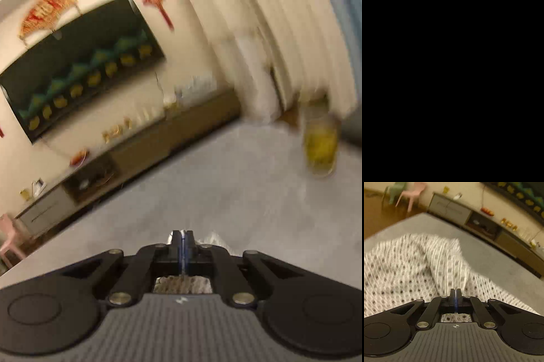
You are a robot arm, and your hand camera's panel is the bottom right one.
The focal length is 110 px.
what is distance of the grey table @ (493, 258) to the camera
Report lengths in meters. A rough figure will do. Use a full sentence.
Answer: Along the camera's viewing axis, the grey table @ (493, 258) is 0.47 m out.
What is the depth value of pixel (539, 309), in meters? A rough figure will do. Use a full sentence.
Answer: As far as I can tell, pixel (539, 309) is 0.36 m from the camera.
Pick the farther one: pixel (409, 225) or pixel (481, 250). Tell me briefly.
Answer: For pixel (409, 225) versus pixel (481, 250), the deeper object is pixel (481, 250).
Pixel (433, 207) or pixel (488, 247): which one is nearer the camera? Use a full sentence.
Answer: Comparing pixel (433, 207) with pixel (488, 247), the nearer to the camera is pixel (488, 247).
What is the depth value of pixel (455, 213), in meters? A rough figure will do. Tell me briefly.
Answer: From the lens, pixel (455, 213) is about 1.38 m away.
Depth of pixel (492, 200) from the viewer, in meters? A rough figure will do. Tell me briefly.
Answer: The distance between the lens and pixel (492, 200) is 1.39 m.
